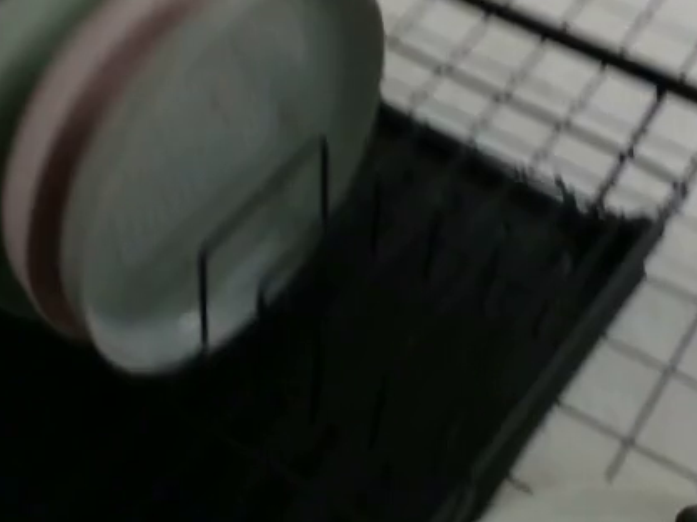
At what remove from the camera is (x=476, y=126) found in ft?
1.98

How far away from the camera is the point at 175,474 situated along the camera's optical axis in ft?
1.48

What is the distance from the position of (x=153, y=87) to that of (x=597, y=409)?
272 millimetres

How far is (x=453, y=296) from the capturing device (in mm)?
510

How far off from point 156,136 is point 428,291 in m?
0.18

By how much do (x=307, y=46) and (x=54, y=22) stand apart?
4.09 inches

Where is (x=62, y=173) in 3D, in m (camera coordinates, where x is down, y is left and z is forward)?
(-0.029, 0.096, 0.350)

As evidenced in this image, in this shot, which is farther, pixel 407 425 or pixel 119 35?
pixel 407 425

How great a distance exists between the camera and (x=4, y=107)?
361 millimetres

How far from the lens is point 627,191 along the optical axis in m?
0.58

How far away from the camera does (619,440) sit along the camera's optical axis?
1.576 ft

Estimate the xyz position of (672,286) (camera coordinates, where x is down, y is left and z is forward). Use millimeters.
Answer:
(14, -171, 536)

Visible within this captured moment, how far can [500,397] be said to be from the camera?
0.48 m

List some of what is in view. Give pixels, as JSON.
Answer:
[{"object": "black wire rack", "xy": [501, 335]}]

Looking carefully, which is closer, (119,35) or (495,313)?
(119,35)

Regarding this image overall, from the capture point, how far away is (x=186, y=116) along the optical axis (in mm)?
390

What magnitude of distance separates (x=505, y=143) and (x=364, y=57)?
0.579ft
